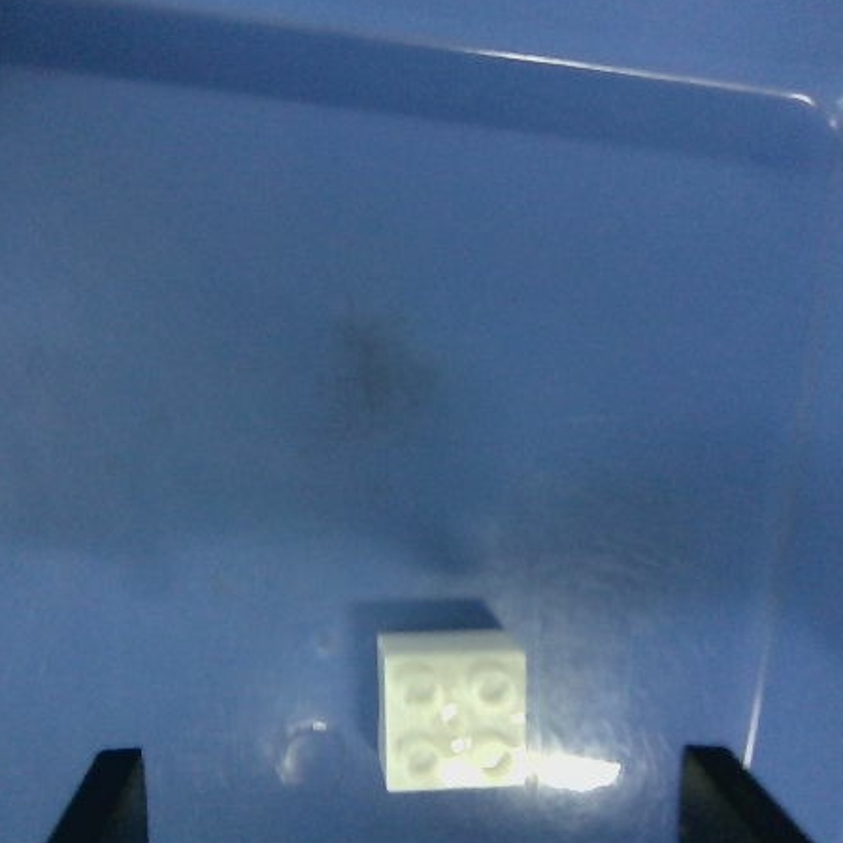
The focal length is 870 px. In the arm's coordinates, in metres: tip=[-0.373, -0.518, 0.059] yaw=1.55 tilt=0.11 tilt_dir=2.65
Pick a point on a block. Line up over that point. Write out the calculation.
Block: at (453, 687)
Spot straight below the gripper: (392, 687)
Offset right in the picture ≈ 0.014 m
Offset up in the picture ≈ -0.001 m
Picture right, in the arm's axes = (cos(yaw), sin(yaw)) = (cos(1.55), sin(1.55)) = (0.021, 1.000)
Picture up, in the arm's axes = (-sin(yaw), cos(yaw)) = (-1.000, 0.021)
Move = offset right × picture right + offset up × picture up = 0.014 × (0.021, 1.000) + (-0.001) × (-1.000, 0.021) = (0.001, 0.014) m
New position = tip + move = (-0.373, -0.518) + (0.001, 0.014) = (-0.372, -0.504) m
Length of the move = √(0.001² + 0.014²) = 0.014 m
Lined up already (within 0.02 m)? 0.014 < 0.02, so yes
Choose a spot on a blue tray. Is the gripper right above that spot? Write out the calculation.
Blue tray: at (206, 338)
Spot straight below the gripper: (392, 687)
Offset right in the picture ≈ -0.044 m
Offset up in the picture ≈ 0.085 m
Picture right, in the arm's axes = (cos(yaw), sin(yaw)) = (cos(1.55), sin(1.55)) = (0.021, 1.000)
Picture up, in the arm's axes = (-sin(yaw), cos(yaw)) = (-1.000, 0.021)
Move = offset right × picture right + offset up × picture up = -0.044 × (0.021, 1.000) + 0.085 × (-1.000, 0.021) = (-0.086, -0.042) m
New position = tip + move = (-0.373, -0.518) + (-0.086, -0.042) = (-0.459, -0.560) m
Length of the move = √((-0.086)² + (-0.042)²) = 0.096 m
Lined up (within 0.02 m)? 0.096 ≥ 0.02, so no
